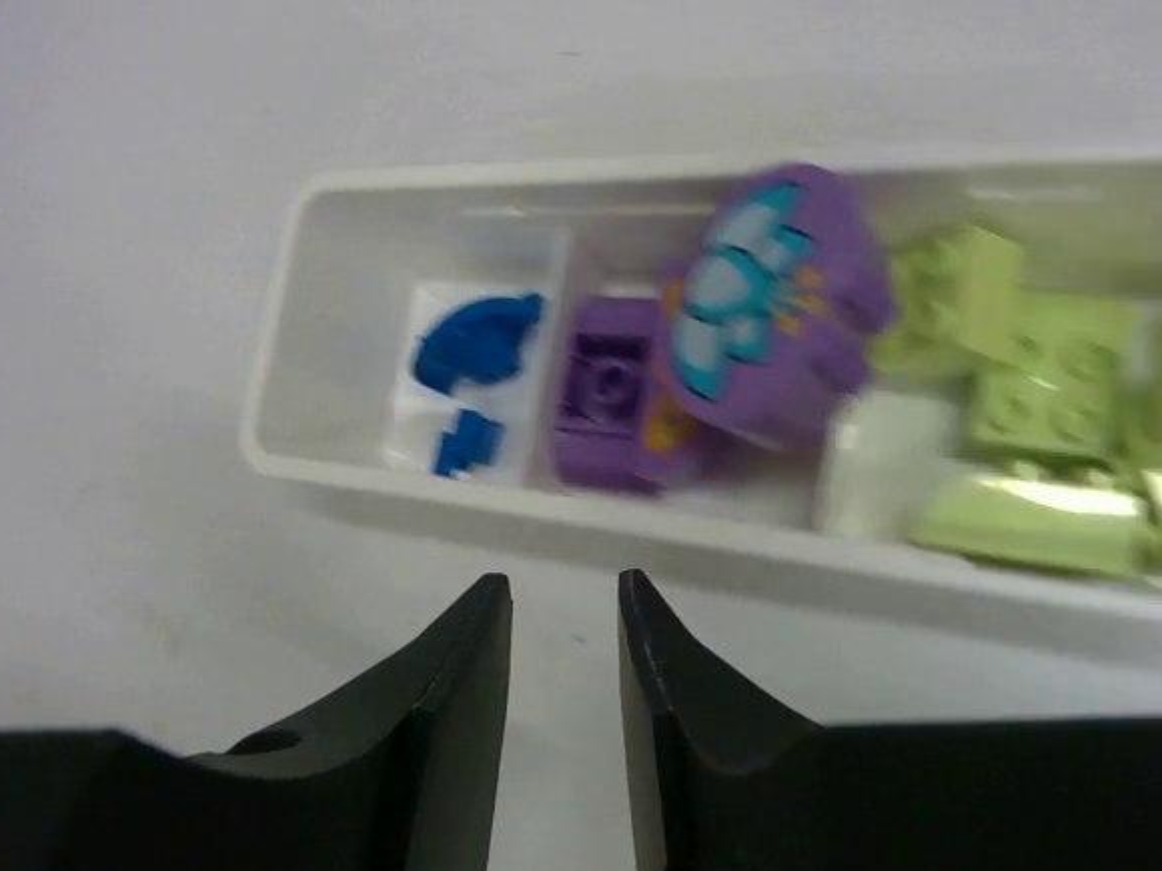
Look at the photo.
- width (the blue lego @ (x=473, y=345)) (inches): 1.5
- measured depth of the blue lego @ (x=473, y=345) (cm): 26.7
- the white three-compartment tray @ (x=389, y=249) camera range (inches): 11.1
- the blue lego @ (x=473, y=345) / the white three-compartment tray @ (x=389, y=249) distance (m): 0.052
